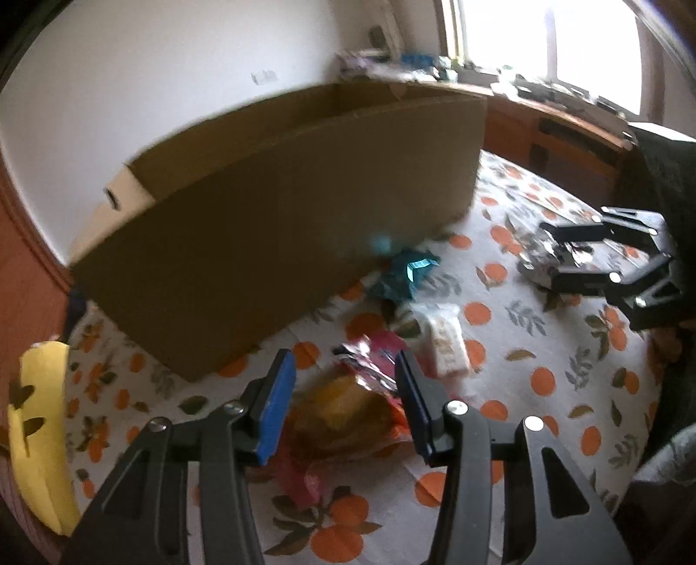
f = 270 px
<question>In this photo, does point (220, 433) lie less than 4.4cm from the point the shot was taken from? Write 1 for yes and 0 for no.</question>
<answer>0</answer>
<question>In this photo, does point (211, 305) lie less than 6cm from the point the shot was taken from? Write 1 for yes and 0 for no.</question>
<answer>0</answer>
<question>In this photo, does point (355, 214) lie less than 30cm from the point the shot was taken from? Write 1 for yes and 0 for no.</question>
<answer>1</answer>
<question>In this photo, does point (205, 86) lie less than 240cm from the point the shot was taken from? Write 1 for yes and 0 for no.</question>
<answer>1</answer>
<question>In this photo, does point (403, 262) lie less than 10cm from the point the shot was taken from? Write 1 for yes and 0 for no.</question>
<answer>0</answer>
<question>In this photo, does point (203, 117) lie less than 230cm from the point the shot was taken from? Write 1 for yes and 0 for no.</question>
<answer>1</answer>
